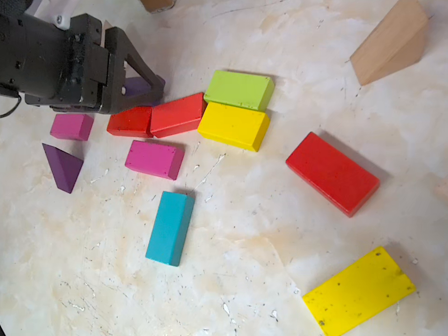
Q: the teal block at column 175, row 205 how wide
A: Probably around 0.032 metres.
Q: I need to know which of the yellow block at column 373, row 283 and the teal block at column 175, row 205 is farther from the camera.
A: The teal block is more distant.
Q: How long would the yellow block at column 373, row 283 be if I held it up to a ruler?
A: 0.060 metres or so.
